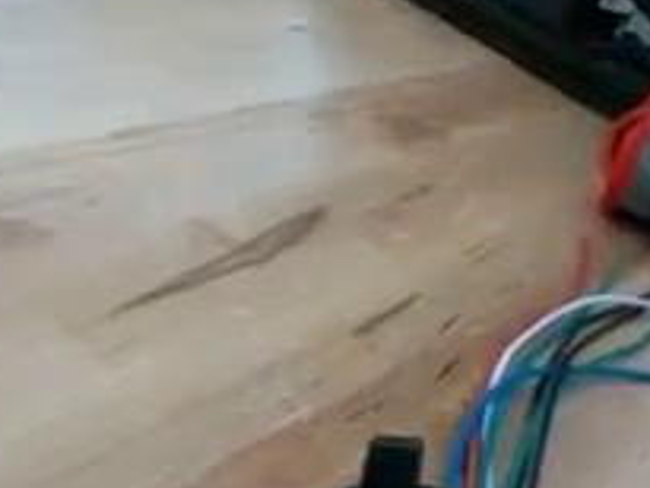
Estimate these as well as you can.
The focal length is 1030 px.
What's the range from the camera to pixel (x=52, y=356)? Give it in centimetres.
roughly 22.7 centimetres

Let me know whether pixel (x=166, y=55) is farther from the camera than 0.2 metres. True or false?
true

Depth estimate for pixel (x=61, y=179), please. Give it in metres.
roughly 0.292 metres

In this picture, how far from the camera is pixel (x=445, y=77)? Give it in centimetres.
roughly 47.6 centimetres

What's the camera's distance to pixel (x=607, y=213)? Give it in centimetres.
roughly 40.8 centimetres

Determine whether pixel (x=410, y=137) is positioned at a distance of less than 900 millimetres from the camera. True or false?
true

